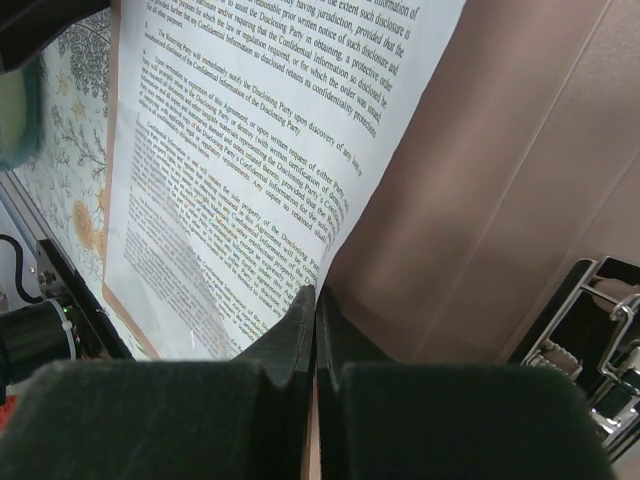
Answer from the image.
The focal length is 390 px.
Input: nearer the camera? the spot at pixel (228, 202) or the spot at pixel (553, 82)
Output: The spot at pixel (553, 82)
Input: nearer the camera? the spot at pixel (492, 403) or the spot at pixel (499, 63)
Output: The spot at pixel (492, 403)
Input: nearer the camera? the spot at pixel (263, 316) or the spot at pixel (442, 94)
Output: The spot at pixel (442, 94)
